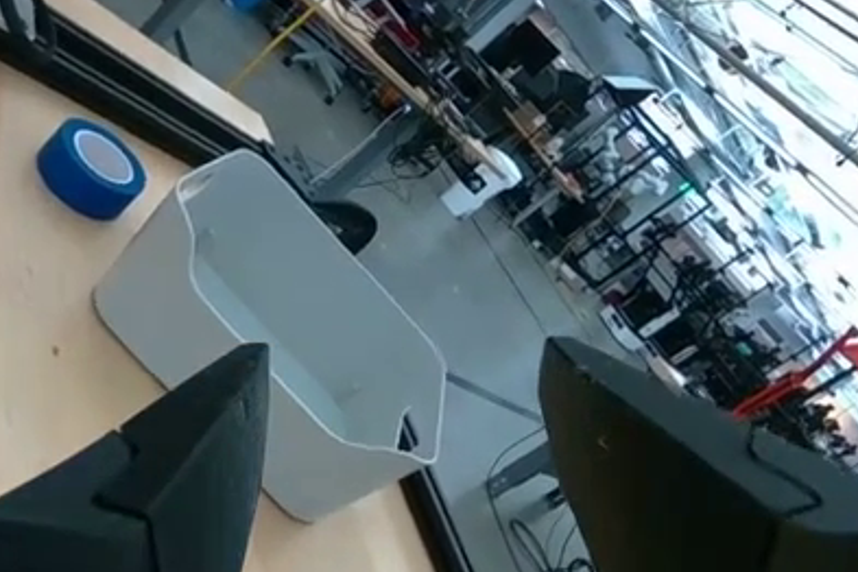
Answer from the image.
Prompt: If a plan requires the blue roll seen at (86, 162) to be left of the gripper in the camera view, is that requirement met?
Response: yes

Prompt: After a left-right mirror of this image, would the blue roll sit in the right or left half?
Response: right

